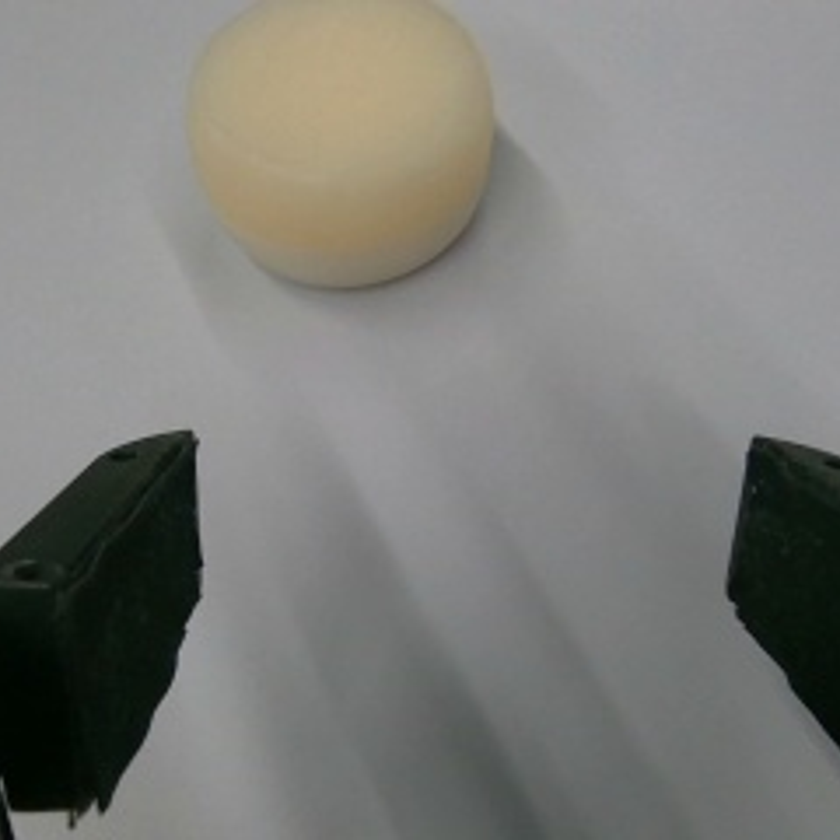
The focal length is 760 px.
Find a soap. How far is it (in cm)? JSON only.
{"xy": [344, 138], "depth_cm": 14.5}
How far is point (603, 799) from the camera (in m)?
0.125
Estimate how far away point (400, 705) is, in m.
0.134
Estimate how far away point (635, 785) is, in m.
0.126
